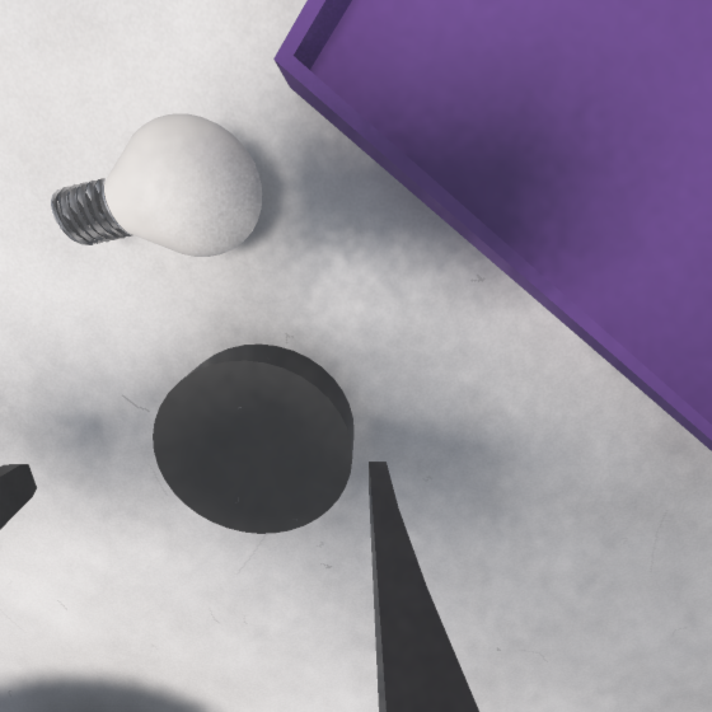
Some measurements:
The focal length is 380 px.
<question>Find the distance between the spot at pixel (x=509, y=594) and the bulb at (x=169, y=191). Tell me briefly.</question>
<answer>Estimated: 6.0 inches.</answer>
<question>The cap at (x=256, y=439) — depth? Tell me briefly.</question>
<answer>I'd estimate 3.8 inches.</answer>
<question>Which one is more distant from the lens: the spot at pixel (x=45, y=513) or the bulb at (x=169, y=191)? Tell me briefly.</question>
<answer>It would be the spot at pixel (x=45, y=513).</answer>
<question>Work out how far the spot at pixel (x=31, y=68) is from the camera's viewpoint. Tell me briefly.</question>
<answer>Close to 3.3 inches.</answer>
